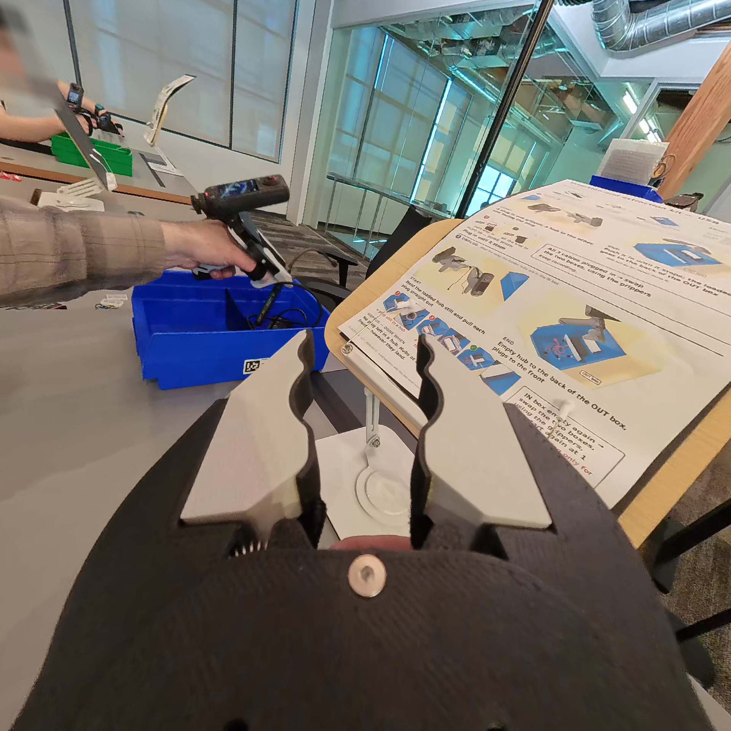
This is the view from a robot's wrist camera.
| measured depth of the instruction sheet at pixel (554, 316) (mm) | 285 |
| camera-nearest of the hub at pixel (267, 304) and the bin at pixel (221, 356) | bin |
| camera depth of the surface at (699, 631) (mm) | 1028 |
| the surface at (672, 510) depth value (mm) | 1716 |
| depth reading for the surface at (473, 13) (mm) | 3211 |
